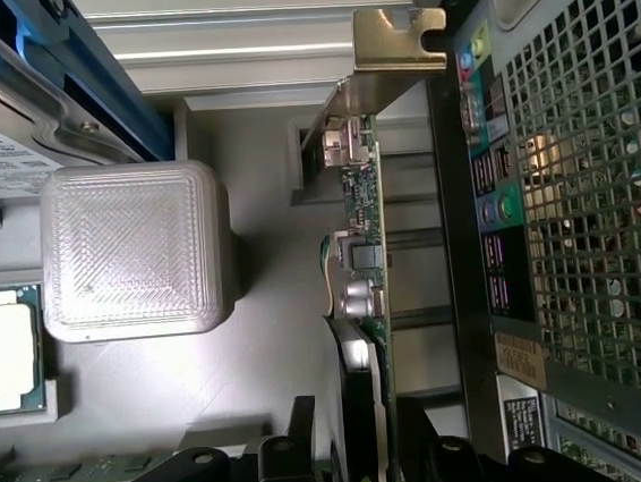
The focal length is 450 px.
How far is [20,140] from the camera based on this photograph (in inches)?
4.65

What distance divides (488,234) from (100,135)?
155 mm

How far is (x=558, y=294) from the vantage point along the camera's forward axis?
14.9 cm

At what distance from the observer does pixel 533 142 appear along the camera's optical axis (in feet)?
0.512

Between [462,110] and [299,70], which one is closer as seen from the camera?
[462,110]

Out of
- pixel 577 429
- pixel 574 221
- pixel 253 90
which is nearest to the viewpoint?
pixel 574 221

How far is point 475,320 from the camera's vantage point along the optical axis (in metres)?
0.202

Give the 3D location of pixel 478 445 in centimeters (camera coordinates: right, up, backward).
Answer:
(7.1, -9.2, -19.9)

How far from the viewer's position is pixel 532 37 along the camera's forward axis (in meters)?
0.150

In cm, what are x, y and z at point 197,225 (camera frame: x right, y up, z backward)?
(-1.9, 0.3, -7.1)

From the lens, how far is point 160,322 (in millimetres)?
70

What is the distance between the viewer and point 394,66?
0.088 meters

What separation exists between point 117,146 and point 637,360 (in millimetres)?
163

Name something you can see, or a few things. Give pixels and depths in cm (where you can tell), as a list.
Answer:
- gpu (360, 247): 13.7 cm
- translucent white block (131, 247): 7.0 cm
- mesh grille (600, 192)
- silver bracket (396, 32): 8.7 cm

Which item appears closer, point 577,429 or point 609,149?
point 609,149

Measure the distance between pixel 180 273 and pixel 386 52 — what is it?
0.187 feet

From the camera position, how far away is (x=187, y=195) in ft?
0.234

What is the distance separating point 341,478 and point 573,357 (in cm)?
8.5
